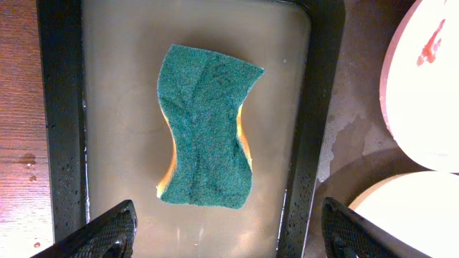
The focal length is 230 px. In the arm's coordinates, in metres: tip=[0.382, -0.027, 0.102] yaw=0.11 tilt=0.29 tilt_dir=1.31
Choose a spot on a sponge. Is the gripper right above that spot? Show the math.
Sponge: pixel (208, 79)
Where the gripper would land: (217, 155)
Error right in the image ≈ -0.006 m
Error up in the image ≈ 0.055 m
Image right, in the arm's axes = (cos(yaw), sin(yaw)) = (cos(0.11), sin(0.11)) = (0.994, 0.110)
Image up, in the arm's axes = (-sin(yaw), cos(yaw)) = (-0.110, 0.994)
Move = error right × image right + error up × image up = -0.006 × (0.994, 0.110) + 0.055 × (-0.110, 0.994) = (-0.012, 0.054) m
Goal = tip + move = (0.382, -0.027) + (-0.012, 0.054) = (0.370, 0.027) m
Distance to move = √((-0.012)² + 0.054²) = 0.055 m
Lined up (within 0.02 m)? 0.055 ≥ 0.02, so no
